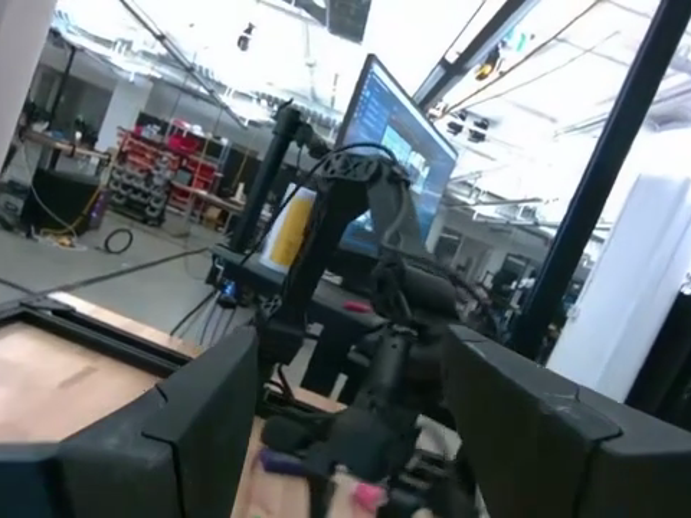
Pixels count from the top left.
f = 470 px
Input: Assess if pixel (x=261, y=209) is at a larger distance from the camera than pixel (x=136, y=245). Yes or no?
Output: No.
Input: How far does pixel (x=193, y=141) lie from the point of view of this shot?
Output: 5.05 meters.
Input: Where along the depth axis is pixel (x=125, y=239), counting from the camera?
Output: 4.93 meters.
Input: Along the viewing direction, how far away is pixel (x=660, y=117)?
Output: 4.02 meters.
